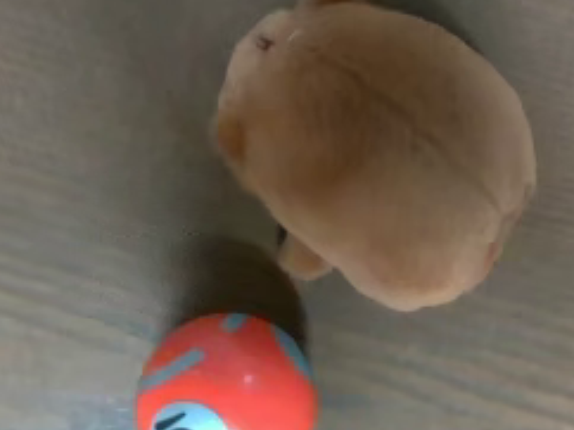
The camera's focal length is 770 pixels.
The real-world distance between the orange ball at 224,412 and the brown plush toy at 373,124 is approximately 9.5 cm.
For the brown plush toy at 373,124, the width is 10.2 cm.
